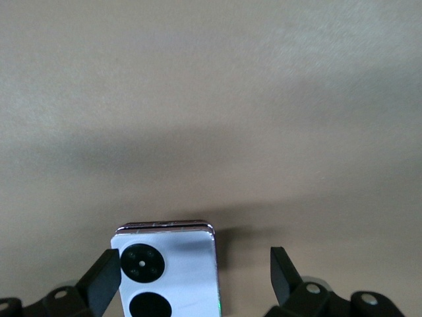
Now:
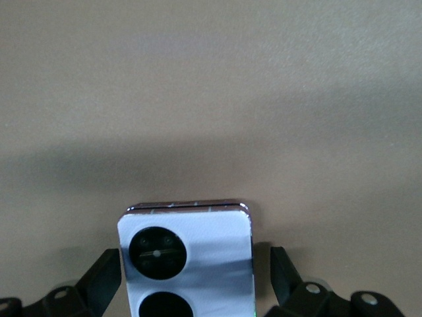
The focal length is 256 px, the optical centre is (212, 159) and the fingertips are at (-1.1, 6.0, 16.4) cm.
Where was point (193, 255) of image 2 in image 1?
[170, 264]
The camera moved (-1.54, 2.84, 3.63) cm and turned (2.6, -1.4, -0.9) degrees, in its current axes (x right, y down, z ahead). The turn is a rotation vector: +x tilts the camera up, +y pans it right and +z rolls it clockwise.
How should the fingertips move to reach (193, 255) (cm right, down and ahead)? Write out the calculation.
Match in image 1: (170, 264)
Lens distortion: small
Without the rotation = (170, 264) rotated by (-2.6, 1.4, 0.9) degrees = (174, 277)
Parallax in y = 277 − 255 = 22 px
Pixels from centre = 277 − 159 = 118 px
Depth = (focal length × move down − pixels from centre × move ahead) / parallax = (256 × 2.84 − 118 × 3.63) / 22 = (727.04 − 428.34) / 22 = 298.7 / 22 = 13.6 cm
Right of the camera = (x − centre x) × depth / focal length = (193 − 212) × 13.6 / 256 = -1.0 cm
Down from the camera = (y − centre y) × depth / focal length = (255 − 159) × 13.6 / 256 = 5.1 cm
From the fingertips = (right, down, depth) − fingertips = (-1.0, 5.1, 13.6) − (-1.1, 6.0, 16.4) = (0.1, -0.9, -2.8) cm
Between the fingers? maybe
